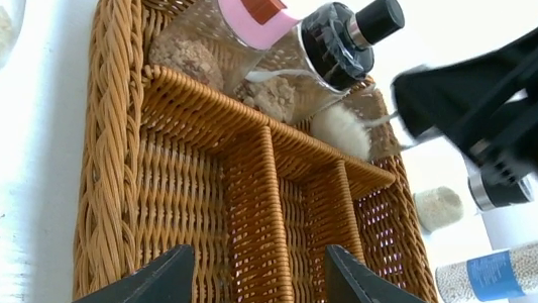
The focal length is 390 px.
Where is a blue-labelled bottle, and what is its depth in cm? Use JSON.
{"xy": [511, 270], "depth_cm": 44.7}
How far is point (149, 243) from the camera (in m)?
0.233
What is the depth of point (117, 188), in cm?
17.1
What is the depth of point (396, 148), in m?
0.333
